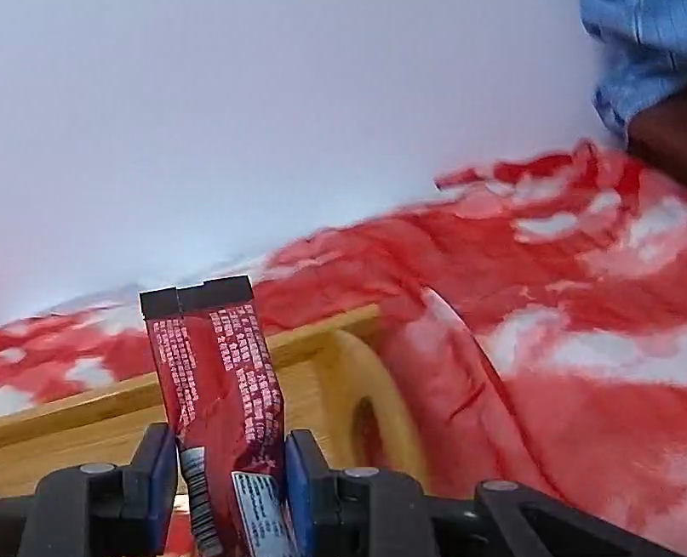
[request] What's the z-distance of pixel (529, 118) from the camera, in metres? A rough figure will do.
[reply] 0.61
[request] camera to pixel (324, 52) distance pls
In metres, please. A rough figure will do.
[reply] 0.57
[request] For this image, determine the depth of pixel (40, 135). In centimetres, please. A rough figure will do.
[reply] 57
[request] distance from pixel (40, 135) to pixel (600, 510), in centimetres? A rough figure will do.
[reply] 58
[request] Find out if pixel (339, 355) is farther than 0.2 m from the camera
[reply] Yep.
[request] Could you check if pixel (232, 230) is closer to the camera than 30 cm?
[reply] Nope.
